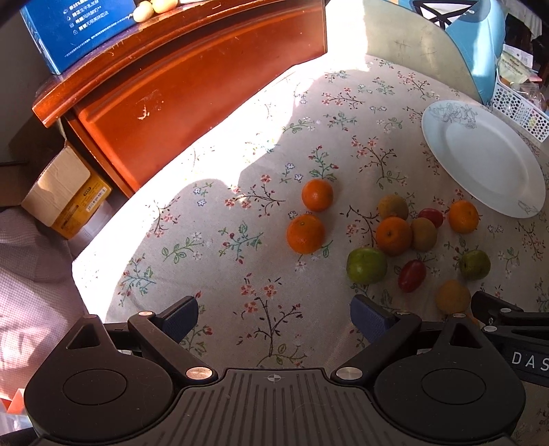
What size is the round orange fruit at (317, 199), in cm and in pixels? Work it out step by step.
Real span ≈ 3.0 cm
Edges: (317, 178), (317, 211)
Apparent span = 211 − 178 = 33 px
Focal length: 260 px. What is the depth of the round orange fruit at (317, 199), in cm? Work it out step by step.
Distance from the camera = focal length × real span / apparent span = 260 × 3.0 / 33 = 23.6 cm
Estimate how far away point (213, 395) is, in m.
0.052
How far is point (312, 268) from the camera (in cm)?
21.3
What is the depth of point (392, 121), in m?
0.285
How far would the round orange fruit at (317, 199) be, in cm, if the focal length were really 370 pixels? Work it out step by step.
Distance from the camera = focal length × real span / apparent span = 370 × 3.0 / 33 = 33.6 cm
